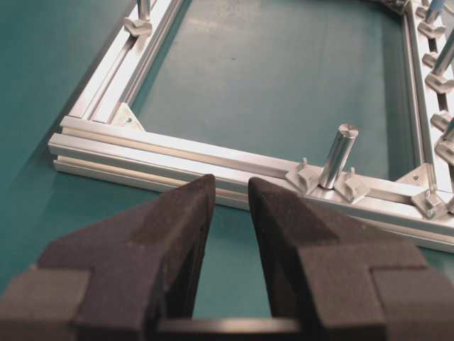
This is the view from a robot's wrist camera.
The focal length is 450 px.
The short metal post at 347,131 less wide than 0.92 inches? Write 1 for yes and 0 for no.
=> 1
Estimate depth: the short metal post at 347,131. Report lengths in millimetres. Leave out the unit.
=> 271
